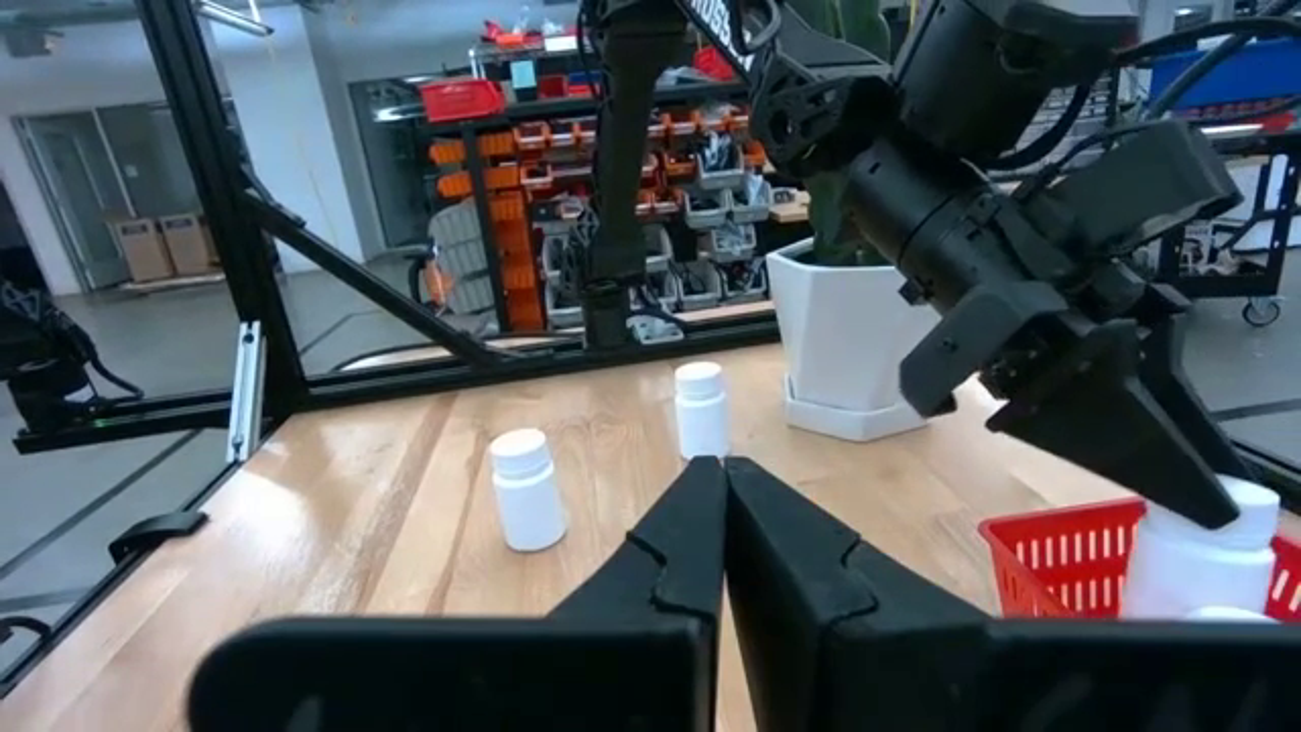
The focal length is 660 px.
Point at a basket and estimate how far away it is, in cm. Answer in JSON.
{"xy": [1060, 550], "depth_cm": 30.5}
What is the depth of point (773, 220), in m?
2.40
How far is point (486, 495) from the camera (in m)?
0.50
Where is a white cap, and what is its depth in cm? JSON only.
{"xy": [698, 377], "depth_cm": 49.6}
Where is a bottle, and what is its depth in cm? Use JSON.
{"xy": [531, 509], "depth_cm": 41.7}
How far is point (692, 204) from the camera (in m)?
2.41
